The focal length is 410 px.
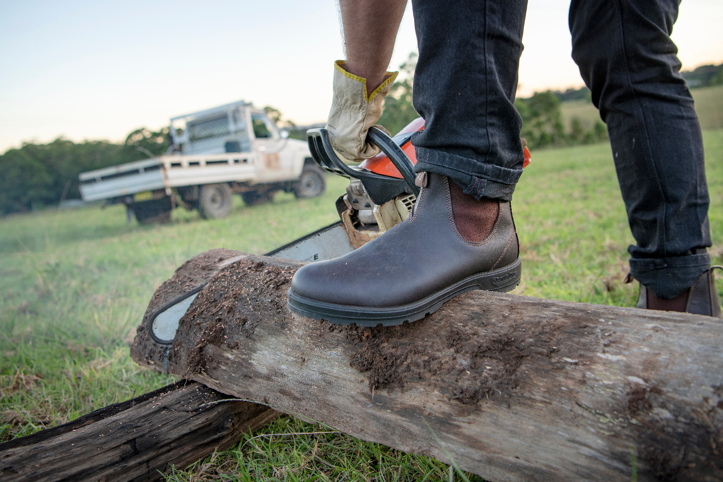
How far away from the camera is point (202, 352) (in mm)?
1178

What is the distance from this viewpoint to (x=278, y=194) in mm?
11430

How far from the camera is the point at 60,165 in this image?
520 inches

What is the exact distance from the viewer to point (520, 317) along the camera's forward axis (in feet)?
2.60

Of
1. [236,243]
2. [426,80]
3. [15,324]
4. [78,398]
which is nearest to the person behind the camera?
[426,80]

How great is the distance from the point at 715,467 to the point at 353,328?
0.62m

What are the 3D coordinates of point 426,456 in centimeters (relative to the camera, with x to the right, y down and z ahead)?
(15, 50, 96)

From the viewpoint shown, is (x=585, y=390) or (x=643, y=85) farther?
(x=643, y=85)

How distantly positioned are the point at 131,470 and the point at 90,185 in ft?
28.1

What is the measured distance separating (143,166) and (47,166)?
838 centimetres

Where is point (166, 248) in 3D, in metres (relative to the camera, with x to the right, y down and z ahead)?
(-2.22, 0.08, 4.71)

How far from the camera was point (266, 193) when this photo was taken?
9594mm

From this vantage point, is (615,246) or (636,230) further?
(615,246)

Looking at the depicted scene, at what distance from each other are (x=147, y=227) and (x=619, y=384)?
26.5 feet

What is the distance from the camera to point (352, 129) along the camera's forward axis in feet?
4.01

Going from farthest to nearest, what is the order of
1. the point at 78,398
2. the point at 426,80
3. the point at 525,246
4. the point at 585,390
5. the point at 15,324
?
the point at 525,246, the point at 15,324, the point at 78,398, the point at 426,80, the point at 585,390

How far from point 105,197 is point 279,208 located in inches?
126

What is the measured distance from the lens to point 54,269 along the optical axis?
3.48 meters

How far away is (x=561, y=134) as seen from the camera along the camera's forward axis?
2391cm

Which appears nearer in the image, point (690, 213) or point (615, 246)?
point (690, 213)

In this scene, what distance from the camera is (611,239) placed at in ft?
9.97

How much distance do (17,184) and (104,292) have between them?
12.7 m

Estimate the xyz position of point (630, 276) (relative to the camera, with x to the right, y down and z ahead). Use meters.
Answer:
(0.84, 0.11, 1.29)
